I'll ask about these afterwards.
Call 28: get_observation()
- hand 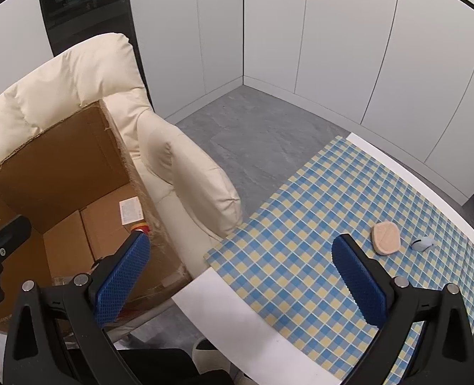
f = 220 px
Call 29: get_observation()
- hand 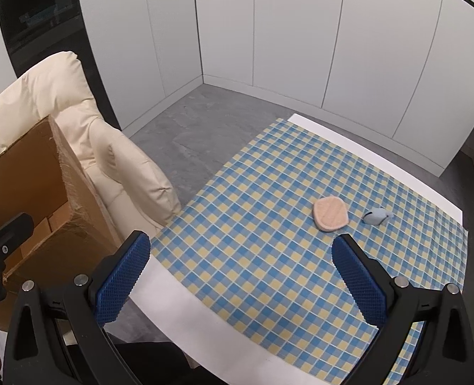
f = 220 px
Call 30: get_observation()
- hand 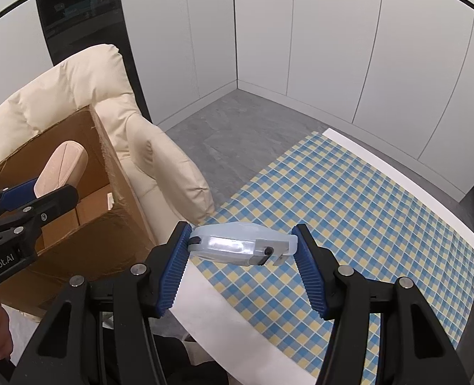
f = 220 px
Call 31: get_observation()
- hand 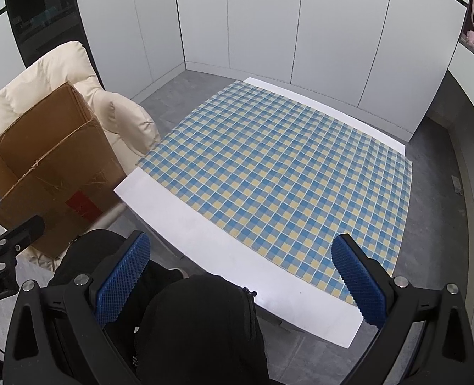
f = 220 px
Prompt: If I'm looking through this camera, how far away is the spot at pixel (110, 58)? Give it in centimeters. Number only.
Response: 95.4

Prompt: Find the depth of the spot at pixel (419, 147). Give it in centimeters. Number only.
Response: 110.1

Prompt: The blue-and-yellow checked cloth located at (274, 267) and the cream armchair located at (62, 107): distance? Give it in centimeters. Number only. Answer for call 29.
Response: 62.1

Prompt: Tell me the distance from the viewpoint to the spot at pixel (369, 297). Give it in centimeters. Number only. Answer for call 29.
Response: 6.7

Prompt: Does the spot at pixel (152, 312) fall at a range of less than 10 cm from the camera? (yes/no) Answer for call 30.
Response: Yes.

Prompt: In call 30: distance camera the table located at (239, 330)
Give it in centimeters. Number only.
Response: 27.1

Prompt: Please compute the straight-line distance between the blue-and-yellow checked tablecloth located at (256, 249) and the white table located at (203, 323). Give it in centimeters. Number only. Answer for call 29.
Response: 14.1

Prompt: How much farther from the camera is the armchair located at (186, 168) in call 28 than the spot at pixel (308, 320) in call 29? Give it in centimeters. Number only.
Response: 9.2

